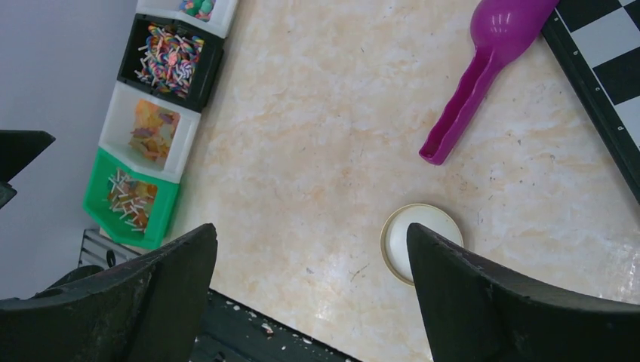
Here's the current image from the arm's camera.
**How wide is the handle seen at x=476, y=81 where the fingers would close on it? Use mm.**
26 mm

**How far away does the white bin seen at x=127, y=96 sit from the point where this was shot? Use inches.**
It's about 22.7 in away.

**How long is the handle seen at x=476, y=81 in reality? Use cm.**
My estimate is 11.4 cm.

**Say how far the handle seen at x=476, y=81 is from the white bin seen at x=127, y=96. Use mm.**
About 563 mm, straight-line.

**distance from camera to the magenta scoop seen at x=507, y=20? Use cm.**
The depth is 27.9 cm.

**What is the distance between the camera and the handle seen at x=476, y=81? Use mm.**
Close to 302 mm.

